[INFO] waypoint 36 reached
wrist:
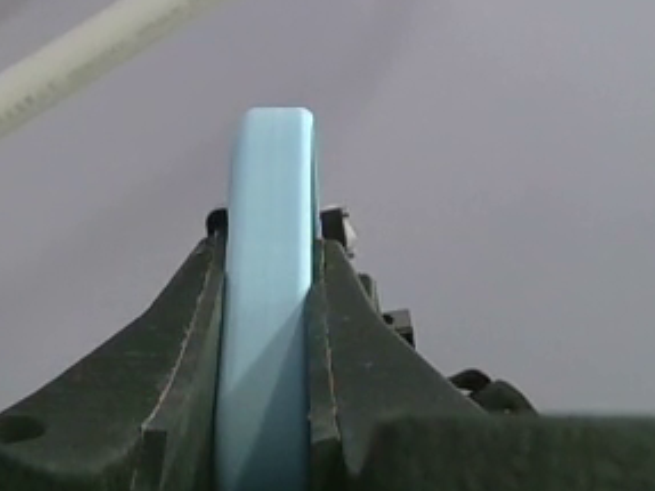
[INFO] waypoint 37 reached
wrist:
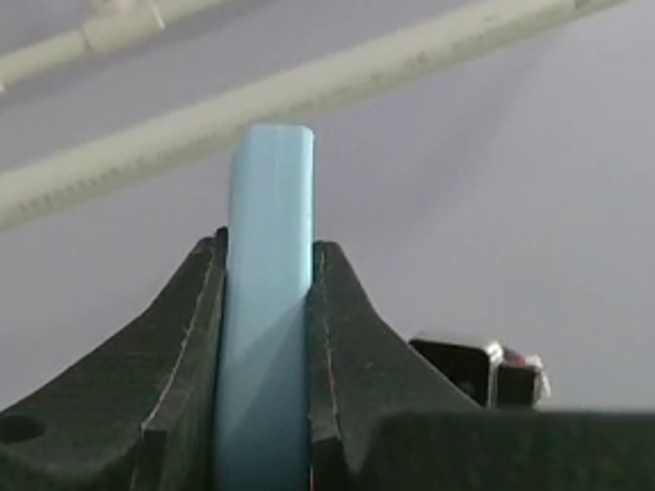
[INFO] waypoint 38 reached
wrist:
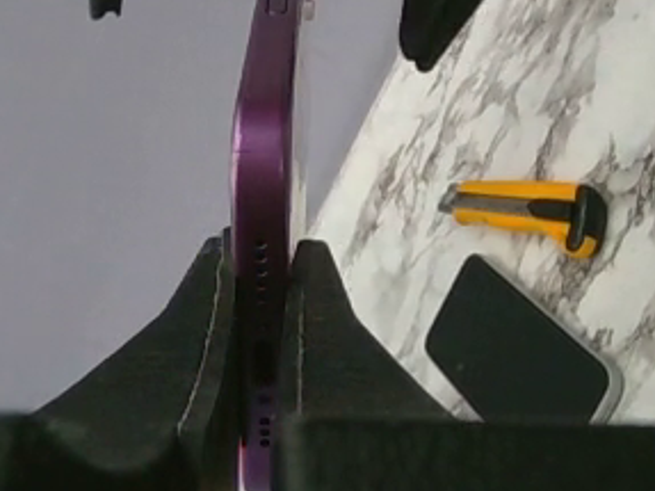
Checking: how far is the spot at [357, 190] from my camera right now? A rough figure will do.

Close to 728 mm.

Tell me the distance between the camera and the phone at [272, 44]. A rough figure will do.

Approximately 131 mm.

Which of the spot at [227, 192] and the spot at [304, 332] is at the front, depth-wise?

The spot at [304, 332] is closest.

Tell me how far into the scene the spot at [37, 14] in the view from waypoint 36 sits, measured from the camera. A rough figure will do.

The depth is 794 mm.

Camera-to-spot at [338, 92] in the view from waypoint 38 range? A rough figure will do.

Estimated at 751 mm.

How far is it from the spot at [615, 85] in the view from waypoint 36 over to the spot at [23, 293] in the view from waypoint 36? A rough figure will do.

~570 mm

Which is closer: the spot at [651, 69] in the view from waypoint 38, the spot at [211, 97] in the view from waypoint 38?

The spot at [651, 69] in the view from waypoint 38 is nearer.

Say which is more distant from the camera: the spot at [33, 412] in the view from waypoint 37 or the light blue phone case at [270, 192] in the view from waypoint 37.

The light blue phone case at [270, 192] in the view from waypoint 37, by depth.

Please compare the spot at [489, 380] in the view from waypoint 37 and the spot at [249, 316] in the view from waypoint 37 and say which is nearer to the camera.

The spot at [249, 316] in the view from waypoint 37 is in front.

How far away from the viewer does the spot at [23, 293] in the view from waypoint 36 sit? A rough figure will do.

Depth: 817 mm.

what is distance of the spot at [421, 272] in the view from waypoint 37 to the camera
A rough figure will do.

Approximately 815 mm.

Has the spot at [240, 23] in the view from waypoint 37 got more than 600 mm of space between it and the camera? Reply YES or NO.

YES.

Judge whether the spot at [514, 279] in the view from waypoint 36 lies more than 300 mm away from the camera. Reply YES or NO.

YES.

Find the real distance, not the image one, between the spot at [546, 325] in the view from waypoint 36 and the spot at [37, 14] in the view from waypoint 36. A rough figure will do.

About 542 mm apart.

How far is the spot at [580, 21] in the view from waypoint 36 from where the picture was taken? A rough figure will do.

Maybe 801 mm.

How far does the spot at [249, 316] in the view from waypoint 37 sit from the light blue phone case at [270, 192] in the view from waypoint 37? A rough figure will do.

Estimated: 25 mm.

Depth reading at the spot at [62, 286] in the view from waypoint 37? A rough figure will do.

Estimated at 815 mm.

